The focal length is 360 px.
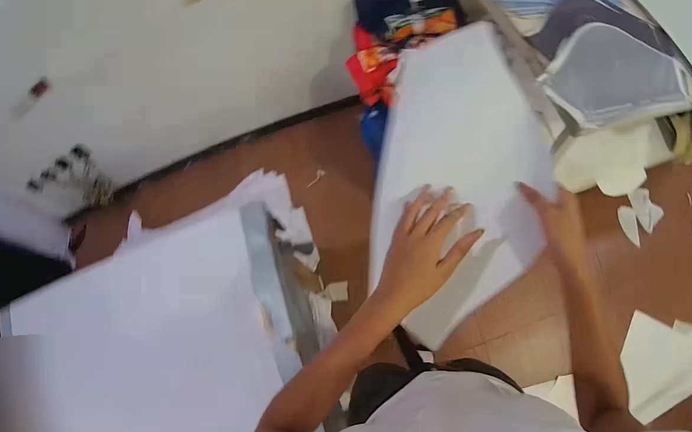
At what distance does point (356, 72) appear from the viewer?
1158 mm

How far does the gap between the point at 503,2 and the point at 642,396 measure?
1.616 metres

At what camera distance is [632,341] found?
1.083 m

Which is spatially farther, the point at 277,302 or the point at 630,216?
the point at 630,216

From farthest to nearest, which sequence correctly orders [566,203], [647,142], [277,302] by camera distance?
[647,142] → [277,302] → [566,203]

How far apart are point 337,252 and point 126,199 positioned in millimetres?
1278

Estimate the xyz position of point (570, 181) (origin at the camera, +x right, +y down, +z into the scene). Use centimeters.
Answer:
(72.7, -11.8, 101.7)

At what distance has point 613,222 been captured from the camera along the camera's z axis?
4.174 feet

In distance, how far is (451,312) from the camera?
1.465 feet

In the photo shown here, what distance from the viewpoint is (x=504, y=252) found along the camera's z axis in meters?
0.410

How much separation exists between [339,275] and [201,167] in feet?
3.092

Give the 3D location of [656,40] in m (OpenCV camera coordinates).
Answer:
(0.822, -0.498, 0.623)

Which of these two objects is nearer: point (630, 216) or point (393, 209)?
point (393, 209)

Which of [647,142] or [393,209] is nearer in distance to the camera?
[393,209]

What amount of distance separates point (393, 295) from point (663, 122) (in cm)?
140.4

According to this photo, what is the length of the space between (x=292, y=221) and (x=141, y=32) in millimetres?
1028

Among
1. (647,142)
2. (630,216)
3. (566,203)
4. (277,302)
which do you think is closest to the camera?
(566,203)

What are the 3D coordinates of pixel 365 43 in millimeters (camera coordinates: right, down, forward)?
(55, -576, 1114)

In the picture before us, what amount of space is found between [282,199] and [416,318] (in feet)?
3.668

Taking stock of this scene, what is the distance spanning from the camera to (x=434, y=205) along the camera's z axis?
0.424 m

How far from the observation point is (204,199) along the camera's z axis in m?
1.751

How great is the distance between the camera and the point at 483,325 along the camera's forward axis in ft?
4.004

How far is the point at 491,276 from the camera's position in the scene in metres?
0.417
